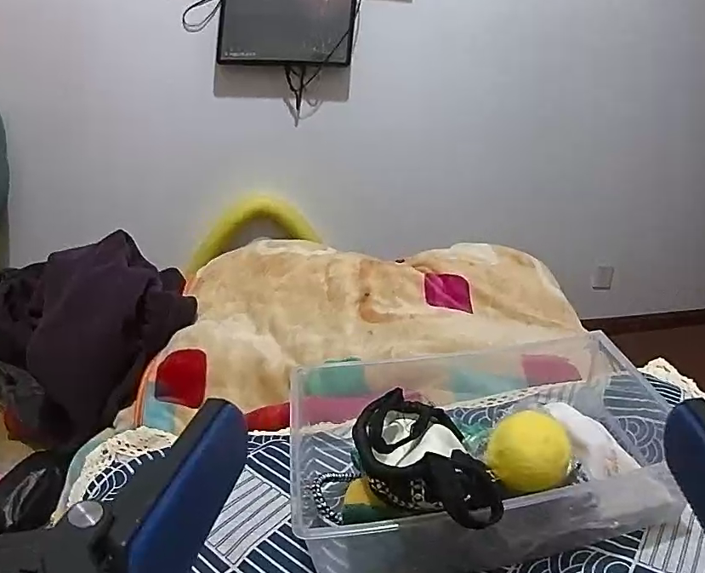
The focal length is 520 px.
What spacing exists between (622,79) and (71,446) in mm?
1930

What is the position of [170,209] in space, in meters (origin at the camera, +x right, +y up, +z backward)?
(-0.591, 0.234, -1.598)

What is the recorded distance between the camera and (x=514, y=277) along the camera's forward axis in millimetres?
945

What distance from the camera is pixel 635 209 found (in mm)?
1801

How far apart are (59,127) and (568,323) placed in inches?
61.56

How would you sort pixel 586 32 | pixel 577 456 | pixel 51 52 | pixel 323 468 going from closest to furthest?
pixel 577 456 → pixel 323 468 → pixel 51 52 → pixel 586 32

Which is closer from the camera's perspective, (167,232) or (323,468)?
(323,468)

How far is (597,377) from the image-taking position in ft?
1.327

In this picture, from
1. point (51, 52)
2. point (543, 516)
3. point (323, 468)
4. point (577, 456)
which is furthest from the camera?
point (51, 52)

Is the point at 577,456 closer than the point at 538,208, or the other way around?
the point at 577,456

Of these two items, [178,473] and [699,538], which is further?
[699,538]

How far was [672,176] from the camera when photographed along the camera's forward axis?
176.8 centimetres

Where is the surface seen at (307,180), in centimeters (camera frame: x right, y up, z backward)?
(-14.7, 33.0, -161.9)

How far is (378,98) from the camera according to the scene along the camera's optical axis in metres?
1.548

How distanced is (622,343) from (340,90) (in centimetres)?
148.4

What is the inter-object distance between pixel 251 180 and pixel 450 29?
2.575 feet

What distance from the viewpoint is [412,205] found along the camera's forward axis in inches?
66.70

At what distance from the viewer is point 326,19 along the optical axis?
4.479 feet

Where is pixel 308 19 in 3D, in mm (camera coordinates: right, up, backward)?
(-154, 754, -1360)

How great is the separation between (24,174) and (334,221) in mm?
1089

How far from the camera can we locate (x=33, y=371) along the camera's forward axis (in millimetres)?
653

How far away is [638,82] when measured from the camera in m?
1.607

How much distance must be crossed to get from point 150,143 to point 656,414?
156.3 cm
